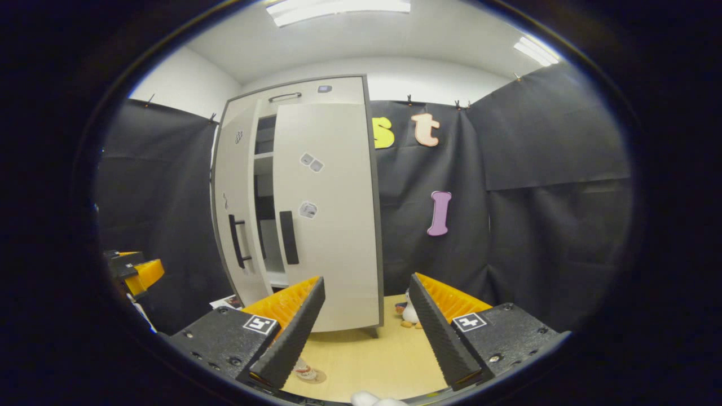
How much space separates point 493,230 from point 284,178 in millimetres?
1266

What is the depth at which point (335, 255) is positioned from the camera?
45.5 cm

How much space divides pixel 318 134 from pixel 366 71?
1243mm

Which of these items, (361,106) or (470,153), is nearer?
(361,106)

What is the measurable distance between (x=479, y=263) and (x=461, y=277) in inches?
6.91

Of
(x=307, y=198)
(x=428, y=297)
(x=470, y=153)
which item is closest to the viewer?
(x=428, y=297)

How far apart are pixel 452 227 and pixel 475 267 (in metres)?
0.403

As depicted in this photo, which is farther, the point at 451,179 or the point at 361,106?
the point at 451,179

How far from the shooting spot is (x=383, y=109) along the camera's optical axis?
104.5cm

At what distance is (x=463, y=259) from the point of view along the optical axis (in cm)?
103.4

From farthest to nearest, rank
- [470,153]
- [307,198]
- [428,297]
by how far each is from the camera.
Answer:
[470,153]
[307,198]
[428,297]

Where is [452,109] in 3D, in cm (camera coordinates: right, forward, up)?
(67.8, 102.6, 83.0)

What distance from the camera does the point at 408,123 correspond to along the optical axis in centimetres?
106.1

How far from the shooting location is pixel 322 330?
0.466 metres

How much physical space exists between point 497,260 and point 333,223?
3.902 ft

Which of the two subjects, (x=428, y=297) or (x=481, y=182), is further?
(x=481, y=182)

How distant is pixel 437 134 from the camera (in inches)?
41.02

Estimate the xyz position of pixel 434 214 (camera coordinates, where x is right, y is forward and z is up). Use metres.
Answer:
(0.450, 1.050, -0.053)

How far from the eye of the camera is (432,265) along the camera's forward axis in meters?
1.051

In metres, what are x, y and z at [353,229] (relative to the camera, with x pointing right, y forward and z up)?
(-0.019, 0.466, -0.067)

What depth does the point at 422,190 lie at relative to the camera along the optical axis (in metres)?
1.055

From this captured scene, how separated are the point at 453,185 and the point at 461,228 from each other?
31.9 cm

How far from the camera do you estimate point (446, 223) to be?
1.045 metres
